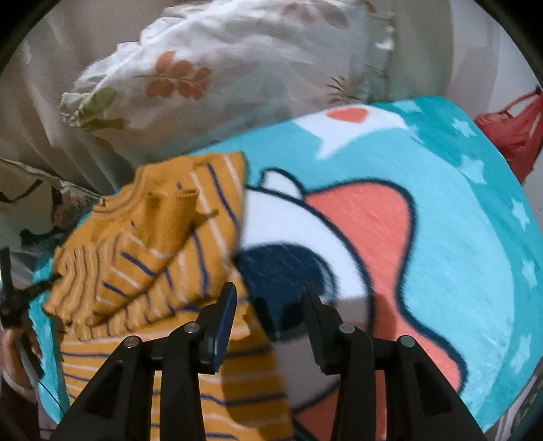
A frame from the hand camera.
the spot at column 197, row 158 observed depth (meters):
0.253
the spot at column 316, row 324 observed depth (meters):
0.082
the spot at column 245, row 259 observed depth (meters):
0.196
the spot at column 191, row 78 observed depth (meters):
0.180
